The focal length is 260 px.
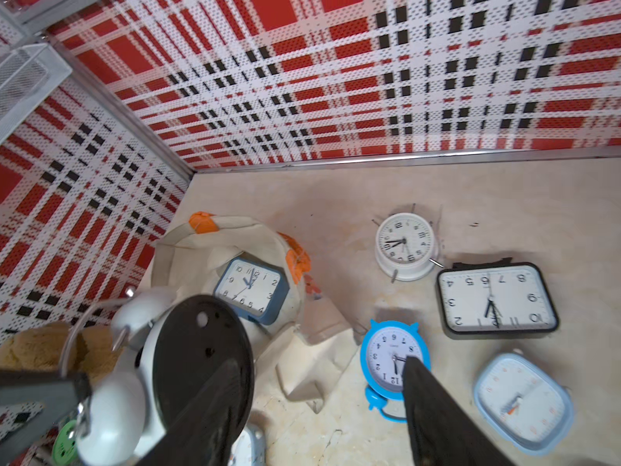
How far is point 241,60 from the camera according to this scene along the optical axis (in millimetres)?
537

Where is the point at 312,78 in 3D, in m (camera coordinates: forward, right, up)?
(0.539, 0.005, 0.300)

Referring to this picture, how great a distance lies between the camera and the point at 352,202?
1.986ft

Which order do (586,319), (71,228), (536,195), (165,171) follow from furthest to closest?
(165,171)
(71,228)
(536,195)
(586,319)

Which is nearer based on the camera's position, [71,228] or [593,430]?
[593,430]

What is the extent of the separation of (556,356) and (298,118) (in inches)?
24.95

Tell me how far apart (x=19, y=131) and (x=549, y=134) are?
1.091m

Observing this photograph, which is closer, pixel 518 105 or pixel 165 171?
pixel 518 105

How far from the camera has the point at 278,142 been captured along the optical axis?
0.729 metres

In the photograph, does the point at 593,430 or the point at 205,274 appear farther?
the point at 205,274

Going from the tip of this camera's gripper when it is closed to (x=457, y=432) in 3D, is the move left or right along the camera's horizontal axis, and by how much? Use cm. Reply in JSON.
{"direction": "right", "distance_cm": 3.4}

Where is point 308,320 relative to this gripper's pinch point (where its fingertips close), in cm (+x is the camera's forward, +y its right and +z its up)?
(24.1, -0.4, -5.5)

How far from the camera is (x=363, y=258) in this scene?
53.2 cm

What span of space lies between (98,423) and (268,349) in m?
0.178

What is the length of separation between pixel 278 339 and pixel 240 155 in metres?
0.626

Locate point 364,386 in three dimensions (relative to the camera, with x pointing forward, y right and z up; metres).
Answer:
(0.430, 0.089, -0.235)

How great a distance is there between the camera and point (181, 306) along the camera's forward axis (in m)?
0.212

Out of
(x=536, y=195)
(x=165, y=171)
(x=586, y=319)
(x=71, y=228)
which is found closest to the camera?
(x=586, y=319)

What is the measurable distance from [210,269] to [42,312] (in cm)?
41.9

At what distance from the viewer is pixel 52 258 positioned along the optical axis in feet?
2.021

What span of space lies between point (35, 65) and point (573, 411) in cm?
104.0

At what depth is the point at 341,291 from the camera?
518mm

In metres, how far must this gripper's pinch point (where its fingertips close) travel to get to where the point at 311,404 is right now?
0.413

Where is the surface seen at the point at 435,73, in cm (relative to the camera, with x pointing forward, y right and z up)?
(47.6, 23.2, 27.6)

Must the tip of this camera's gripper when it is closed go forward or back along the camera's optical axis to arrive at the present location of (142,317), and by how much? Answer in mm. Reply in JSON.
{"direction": "forward", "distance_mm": 100}

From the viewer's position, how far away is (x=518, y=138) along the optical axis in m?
0.534

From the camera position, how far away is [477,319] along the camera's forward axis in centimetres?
39.2
